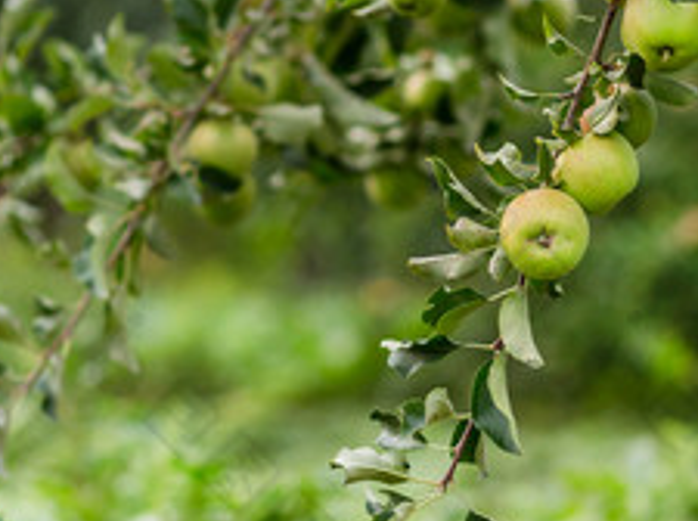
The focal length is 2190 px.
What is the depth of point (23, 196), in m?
1.929
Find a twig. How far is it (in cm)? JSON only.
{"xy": [138, 212], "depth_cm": 168.8}
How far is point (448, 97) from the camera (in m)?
1.850
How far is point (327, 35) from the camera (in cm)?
184.8
